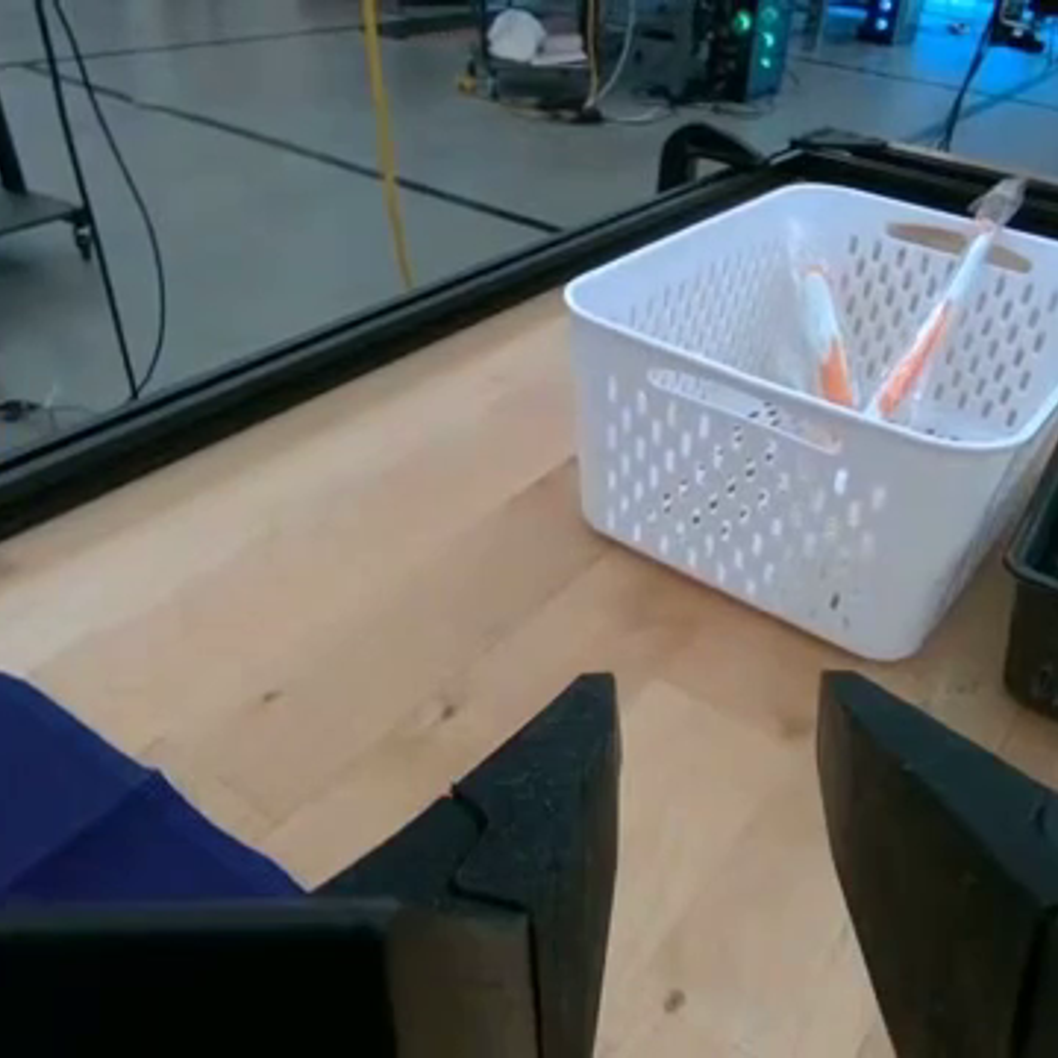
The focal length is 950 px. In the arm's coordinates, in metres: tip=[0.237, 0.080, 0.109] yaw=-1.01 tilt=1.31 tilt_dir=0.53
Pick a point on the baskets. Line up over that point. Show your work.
Baskets: pixel (768, 442)
Where the gripper would land: below the picture
Gap right in the picture ≈ 0.035 m
Gap up in the picture ≈ 0.153 m
Picture right, in the arm's axes = (cos(yaw), sin(yaw)) = (cos(-1.01), sin(-1.01)) = (0.532, -0.847)
Picture up, in the arm's axes = (-sin(yaw), cos(yaw)) = (0.847, 0.532)
Move = gap right × picture right + gap up × picture up = 0.035 × (0.532, -0.847) + 0.153 × (0.847, 0.532) = (0.148, 0.052) m
Goal = tip + move = (0.237, 0.080) + (0.148, 0.052) = (0.385, 0.132) m
Distance to move = √(0.148² + 0.052²) = 0.157 m
Already lined up (within 0.02 m)? 0.157 ≥ 0.02, so no
